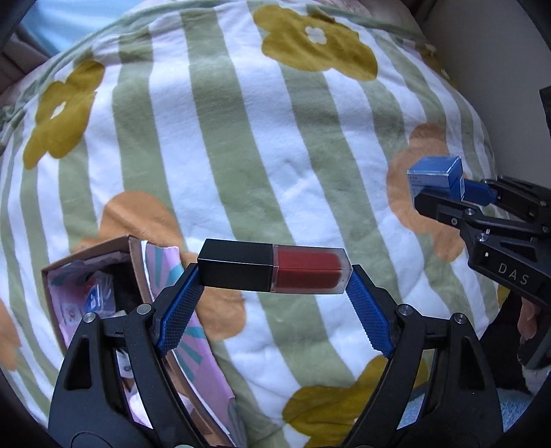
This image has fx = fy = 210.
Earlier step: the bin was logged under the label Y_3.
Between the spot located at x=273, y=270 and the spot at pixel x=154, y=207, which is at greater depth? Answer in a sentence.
The farther one is the spot at pixel x=154, y=207.

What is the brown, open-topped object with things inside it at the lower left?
It is a wooden box with compartments.

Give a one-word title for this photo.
Gripper

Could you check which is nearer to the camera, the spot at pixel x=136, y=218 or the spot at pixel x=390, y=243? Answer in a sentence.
The spot at pixel x=136, y=218 is closest.

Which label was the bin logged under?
Label Y_3

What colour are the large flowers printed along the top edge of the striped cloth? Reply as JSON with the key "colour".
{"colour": "yellow"}

